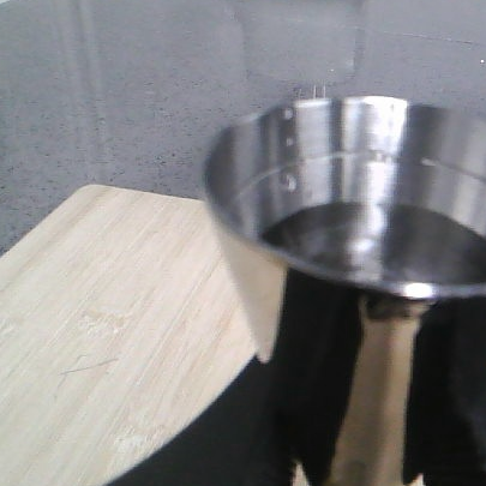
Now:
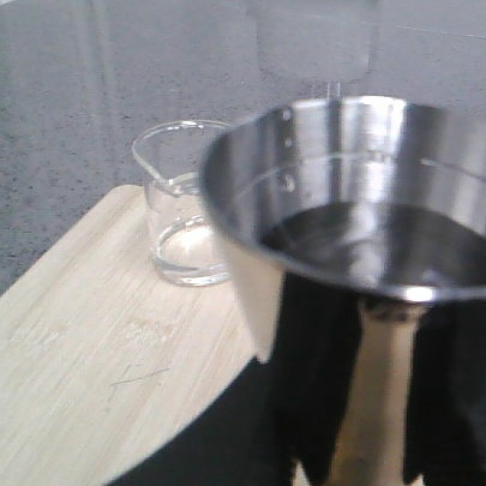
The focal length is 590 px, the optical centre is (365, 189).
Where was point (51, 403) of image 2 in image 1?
[3, 390]
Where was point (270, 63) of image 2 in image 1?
[248, 66]
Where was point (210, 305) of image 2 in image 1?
[163, 299]
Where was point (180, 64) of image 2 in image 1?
[159, 67]
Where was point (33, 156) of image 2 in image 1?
[7, 157]
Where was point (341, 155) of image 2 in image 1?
moved
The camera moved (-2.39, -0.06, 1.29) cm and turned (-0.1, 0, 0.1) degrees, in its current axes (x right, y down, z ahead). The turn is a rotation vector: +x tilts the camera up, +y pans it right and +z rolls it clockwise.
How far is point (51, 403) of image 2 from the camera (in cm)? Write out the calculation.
Match in image 1: (3, 390)
Lens distortion: small
Corrected for the turn = (3, 390) rotated by (0.1, 0, -0.1) degrees = (4, 389)
Disparity in x = 4 - 51 = -47 px
Pixels from centre = 4 - 365 = -361 px
Depth = (focal length * move right - pixels from centre * move ahead) / disparity = (590 * (-2.39) - (-361) * 1.29) / (-47) = (-1410.1 - (-465.69)) / (-47) = -944.41 / (-47) = 20.1 cm
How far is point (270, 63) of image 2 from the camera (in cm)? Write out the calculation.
Match in image 1: (248, 66)
Lens distortion: small
Corrected for the turn = (248, 66) rotated by (0.1, 0, -0.1) degrees = (248, 65)
Disparity in x = 248 - 270 = -22 px
Pixels from centre = 248 - 365 = -117 px
Depth = (focal length * move right - pixels from centre * move ahead) / disparity = (590 * (-2.39) - (-117) * 1.29) / (-22) = (-1410.1 - (-150.93)) / (-22) = -1259.17 / (-22) = 57.2 cm
